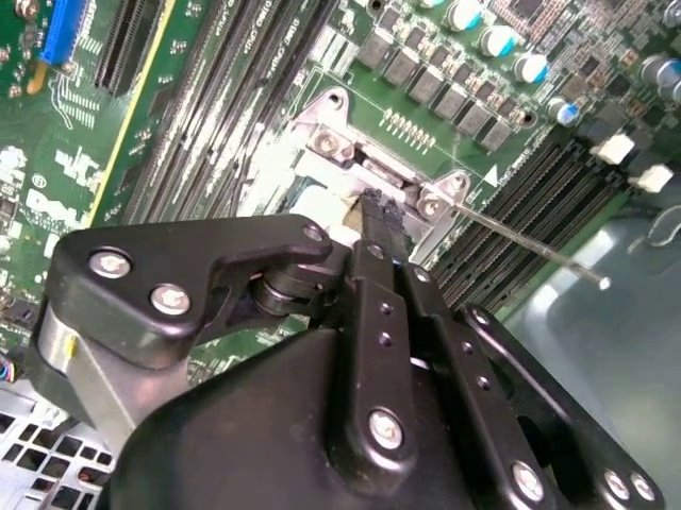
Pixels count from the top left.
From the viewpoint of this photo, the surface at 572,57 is 139 mm away.
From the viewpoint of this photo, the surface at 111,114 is 151 mm away.
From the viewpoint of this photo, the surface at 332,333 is 88 mm away.
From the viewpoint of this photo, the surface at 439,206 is 161 mm away.
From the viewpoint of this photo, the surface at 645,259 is 154 mm away.
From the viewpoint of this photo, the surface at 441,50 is 137 mm away.
